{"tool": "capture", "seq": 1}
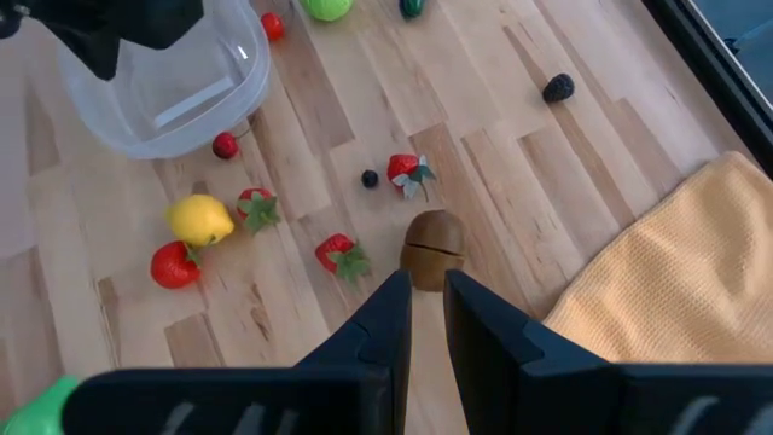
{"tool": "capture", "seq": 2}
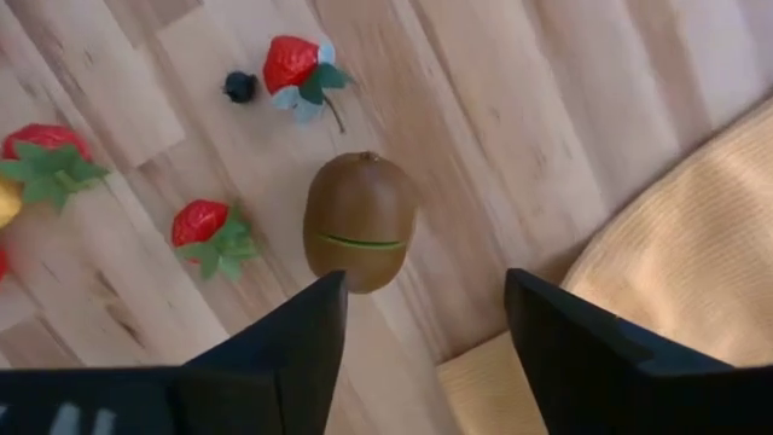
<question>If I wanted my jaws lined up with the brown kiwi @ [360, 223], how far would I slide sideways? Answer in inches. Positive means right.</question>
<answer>-0.9</answer>
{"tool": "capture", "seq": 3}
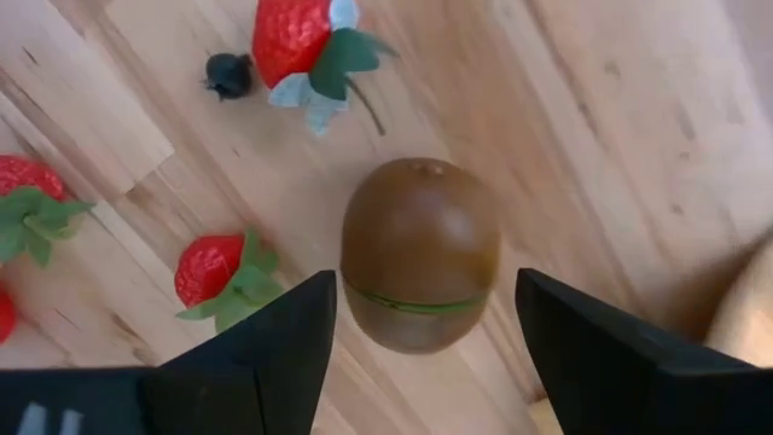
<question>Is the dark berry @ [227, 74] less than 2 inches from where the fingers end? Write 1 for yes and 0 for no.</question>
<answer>0</answer>
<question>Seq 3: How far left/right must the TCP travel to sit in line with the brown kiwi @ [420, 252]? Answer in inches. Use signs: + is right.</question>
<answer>-0.1</answer>
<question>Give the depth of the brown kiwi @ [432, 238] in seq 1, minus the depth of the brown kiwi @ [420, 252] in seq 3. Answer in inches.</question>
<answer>7.5</answer>
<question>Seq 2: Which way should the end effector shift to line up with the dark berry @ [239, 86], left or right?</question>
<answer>left</answer>
